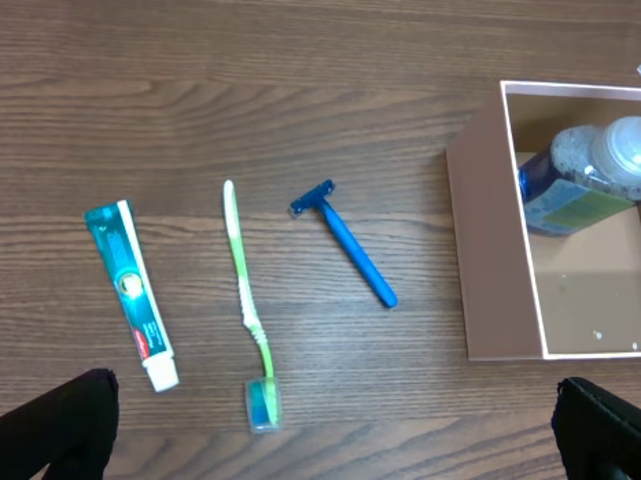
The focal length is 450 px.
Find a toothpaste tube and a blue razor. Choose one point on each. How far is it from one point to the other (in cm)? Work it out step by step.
Toothpaste tube: pixel (110, 218), depth ≈ 33.4 cm
Blue razor: pixel (312, 199), depth ≈ 35.7 cm
Offset in the image plane ≈ 15.2 cm
Depth offset = 35.7 − 33.4 = 2.3 cm
Straight-line distance = √(offset in the image plane² + depth offset²) = √(15.2² + 2.3²) = 15.4 cm
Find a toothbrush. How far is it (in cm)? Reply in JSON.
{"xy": [232, 217], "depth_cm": 34.8}
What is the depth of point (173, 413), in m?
0.310
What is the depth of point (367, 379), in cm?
33.6
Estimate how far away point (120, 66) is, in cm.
37.9
